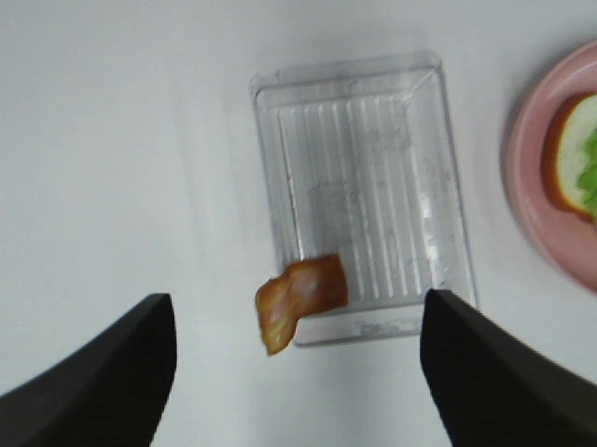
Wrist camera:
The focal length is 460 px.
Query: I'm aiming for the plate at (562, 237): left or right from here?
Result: right
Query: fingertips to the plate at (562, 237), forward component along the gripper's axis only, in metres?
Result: about 0.22 metres
